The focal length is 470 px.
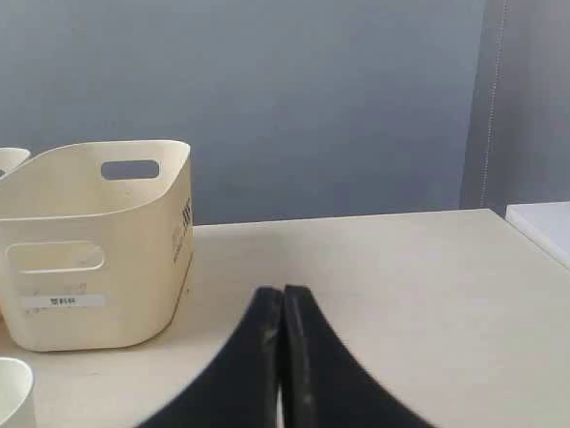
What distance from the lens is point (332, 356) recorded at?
0.09 m

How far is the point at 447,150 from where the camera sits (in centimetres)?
97.8

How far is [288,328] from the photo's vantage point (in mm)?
96

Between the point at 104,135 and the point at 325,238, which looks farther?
the point at 104,135

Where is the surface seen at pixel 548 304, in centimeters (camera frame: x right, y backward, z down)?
(27.6, -50.7, 9.5)

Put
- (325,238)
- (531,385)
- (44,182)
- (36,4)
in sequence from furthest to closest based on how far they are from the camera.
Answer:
(36,4), (325,238), (44,182), (531,385)

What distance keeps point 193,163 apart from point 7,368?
660 mm

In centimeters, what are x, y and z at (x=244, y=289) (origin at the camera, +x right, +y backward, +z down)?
(-4.7, -55.1, 8.6)

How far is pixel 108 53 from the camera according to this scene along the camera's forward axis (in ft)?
2.81

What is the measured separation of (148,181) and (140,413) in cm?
31.8

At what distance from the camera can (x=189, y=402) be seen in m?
0.07

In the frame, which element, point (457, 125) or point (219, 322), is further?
point (457, 125)

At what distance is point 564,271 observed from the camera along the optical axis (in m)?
0.56

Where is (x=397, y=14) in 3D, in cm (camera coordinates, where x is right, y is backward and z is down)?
(20.8, -86.6, -36.8)

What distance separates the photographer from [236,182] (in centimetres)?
97.1

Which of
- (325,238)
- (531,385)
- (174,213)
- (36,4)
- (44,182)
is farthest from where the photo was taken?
(36,4)

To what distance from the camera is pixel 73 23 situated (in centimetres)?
83.1

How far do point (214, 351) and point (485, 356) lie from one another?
0.25 meters

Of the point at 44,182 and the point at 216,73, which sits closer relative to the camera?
the point at 44,182

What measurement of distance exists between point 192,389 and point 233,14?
2.834 feet

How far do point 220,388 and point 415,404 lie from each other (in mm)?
360

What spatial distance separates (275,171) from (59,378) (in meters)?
0.61

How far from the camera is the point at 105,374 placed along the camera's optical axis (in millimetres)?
434
